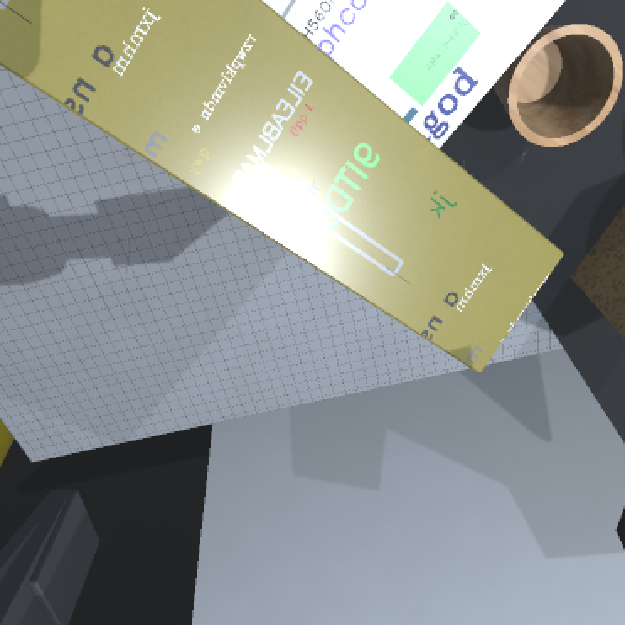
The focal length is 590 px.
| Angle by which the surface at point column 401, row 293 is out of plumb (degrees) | 71 |
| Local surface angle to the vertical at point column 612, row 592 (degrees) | 0 |
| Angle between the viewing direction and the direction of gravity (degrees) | 33 |
